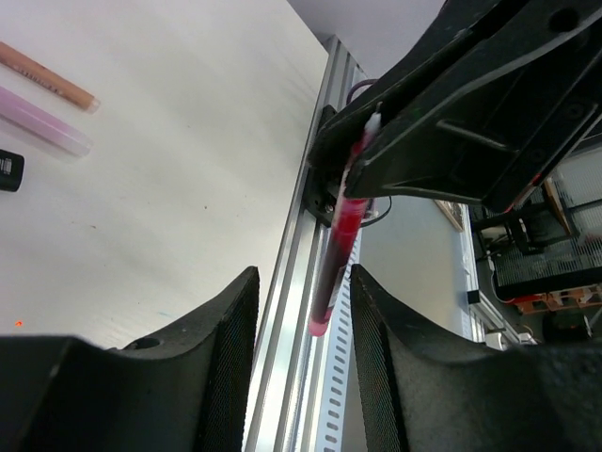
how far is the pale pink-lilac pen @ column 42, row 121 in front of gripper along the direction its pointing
About 119 mm.
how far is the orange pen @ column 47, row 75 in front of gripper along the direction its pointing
About 157 mm.
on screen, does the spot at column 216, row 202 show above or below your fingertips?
The spot at column 216, row 202 appears above the fingertips in the photo.
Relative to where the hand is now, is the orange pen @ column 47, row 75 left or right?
For the orange pen @ column 47, row 75, it's left.
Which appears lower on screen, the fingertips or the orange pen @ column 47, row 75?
The fingertips are lower in the frame.
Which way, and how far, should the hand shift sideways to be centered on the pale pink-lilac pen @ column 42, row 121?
Looks like 165 mm left.
